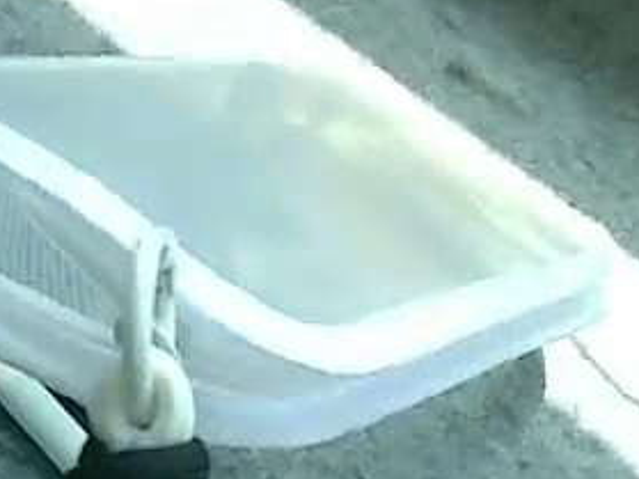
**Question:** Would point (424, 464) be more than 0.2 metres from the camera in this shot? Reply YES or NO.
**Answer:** YES

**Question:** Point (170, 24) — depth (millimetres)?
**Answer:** 374 millimetres

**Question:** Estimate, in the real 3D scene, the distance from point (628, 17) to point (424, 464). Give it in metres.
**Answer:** 0.226 metres

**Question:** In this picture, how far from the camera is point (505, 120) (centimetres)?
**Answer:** 39.3 centimetres

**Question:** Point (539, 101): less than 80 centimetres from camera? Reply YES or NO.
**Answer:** YES

